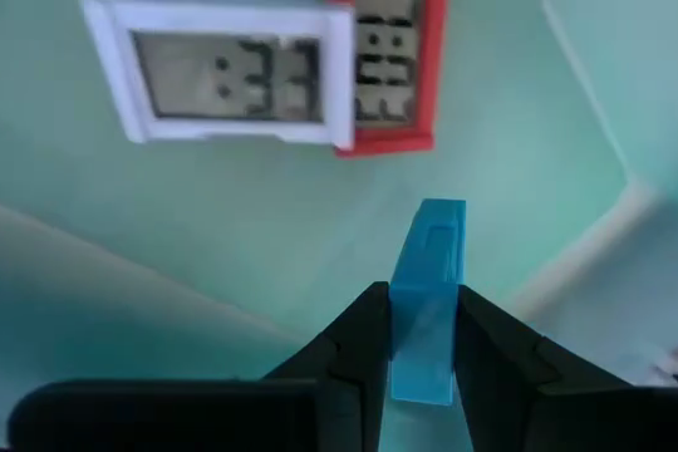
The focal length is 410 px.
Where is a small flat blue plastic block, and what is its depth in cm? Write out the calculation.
Position in the image: (422, 295)
Opposite edges: (389, 297), (456, 303)
Size in pixels = sqrt((456 - 389)**2 + (303 - 297)**2) = 67 px
Physical size ~ 1.4 cm
Distance from the camera = focal length * physical size / size in pixels = 410 * 1.4 / 67 = 8.6 cm
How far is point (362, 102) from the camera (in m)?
0.127
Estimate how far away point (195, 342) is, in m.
0.171
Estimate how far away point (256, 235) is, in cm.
15.8
